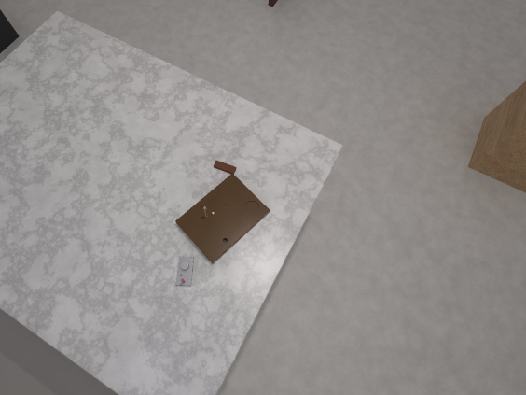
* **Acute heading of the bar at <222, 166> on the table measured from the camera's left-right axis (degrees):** 20 deg
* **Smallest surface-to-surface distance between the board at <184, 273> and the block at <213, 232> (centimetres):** 2.4 centimeters
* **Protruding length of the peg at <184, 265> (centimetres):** 1.1 centimeters
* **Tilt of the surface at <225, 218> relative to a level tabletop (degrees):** 0 deg
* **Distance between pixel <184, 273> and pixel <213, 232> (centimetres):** 12.3 centimeters
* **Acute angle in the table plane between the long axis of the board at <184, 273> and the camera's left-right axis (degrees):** 88 deg
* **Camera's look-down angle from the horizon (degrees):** 69 deg
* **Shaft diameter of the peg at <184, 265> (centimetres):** 1.9 centimeters
